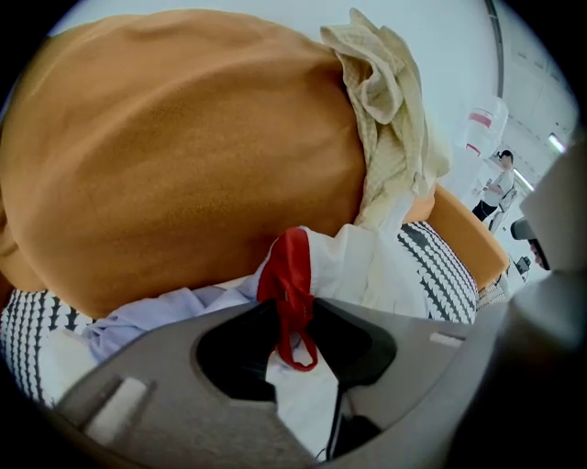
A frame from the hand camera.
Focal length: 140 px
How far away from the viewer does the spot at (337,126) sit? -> 97 millimeters.
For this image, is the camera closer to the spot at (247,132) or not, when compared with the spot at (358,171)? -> Yes.
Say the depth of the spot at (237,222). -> 86 millimeters.
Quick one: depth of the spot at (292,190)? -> 97 millimeters.
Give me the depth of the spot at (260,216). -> 94 millimeters.
